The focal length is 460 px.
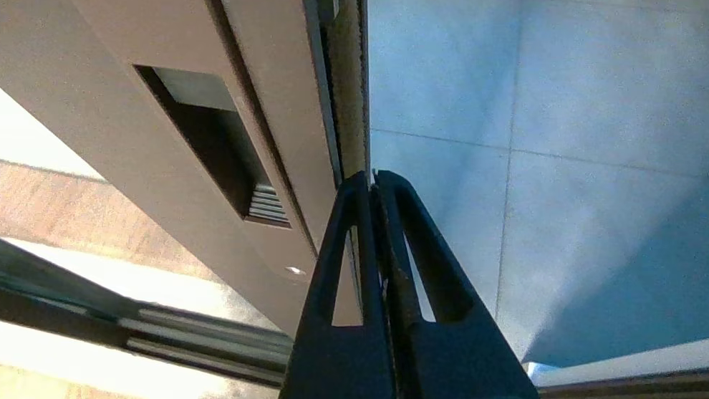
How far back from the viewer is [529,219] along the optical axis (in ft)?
4.059

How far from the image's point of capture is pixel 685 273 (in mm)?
1156

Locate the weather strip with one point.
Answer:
(347, 50)

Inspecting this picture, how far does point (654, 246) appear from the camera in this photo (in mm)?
1190

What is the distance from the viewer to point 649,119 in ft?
4.368

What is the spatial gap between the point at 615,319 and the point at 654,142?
529 millimetres

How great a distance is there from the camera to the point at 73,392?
3.634 feet

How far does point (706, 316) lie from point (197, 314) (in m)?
1.234

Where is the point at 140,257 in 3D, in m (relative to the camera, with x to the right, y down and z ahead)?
(-0.562, 0.152, 1.171)

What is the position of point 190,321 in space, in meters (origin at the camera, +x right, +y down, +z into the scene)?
(-0.410, 0.304, 1.120)

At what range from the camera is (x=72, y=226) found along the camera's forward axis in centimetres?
121.8

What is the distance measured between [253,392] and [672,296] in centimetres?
104.8

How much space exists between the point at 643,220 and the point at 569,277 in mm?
262

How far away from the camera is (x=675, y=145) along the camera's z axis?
1295 mm

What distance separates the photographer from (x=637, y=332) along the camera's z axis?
3.639 feet
